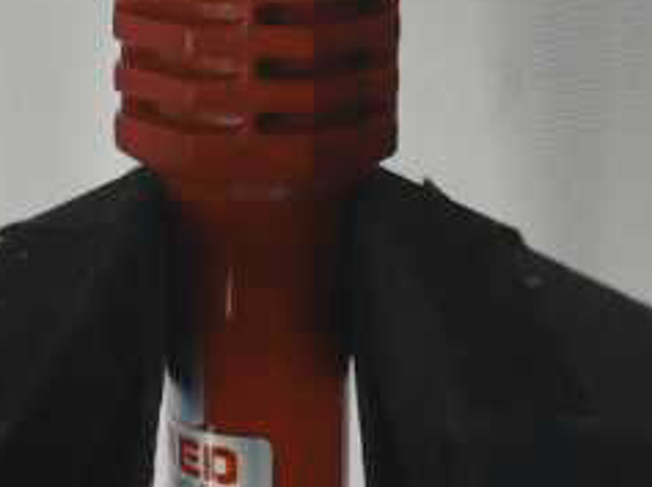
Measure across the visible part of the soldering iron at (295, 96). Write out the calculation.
Physical size ≈ 2.4 cm
Endpoints: (116, 96), (397, 96)
Size in the image = 397 - 116 = 281 px
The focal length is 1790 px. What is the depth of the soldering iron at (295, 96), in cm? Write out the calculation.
Depth = focal length * physical size / size in the image = 1790 * 2.4 / 281 = 15.3 cm
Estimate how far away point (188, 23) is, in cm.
14.6
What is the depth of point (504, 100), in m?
0.220
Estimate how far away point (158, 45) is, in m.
0.149
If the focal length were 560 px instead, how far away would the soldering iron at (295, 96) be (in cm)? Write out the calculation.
Depth = focal length * physical size / size in the image = 560 * 2.4 / 281 = 4.8 cm
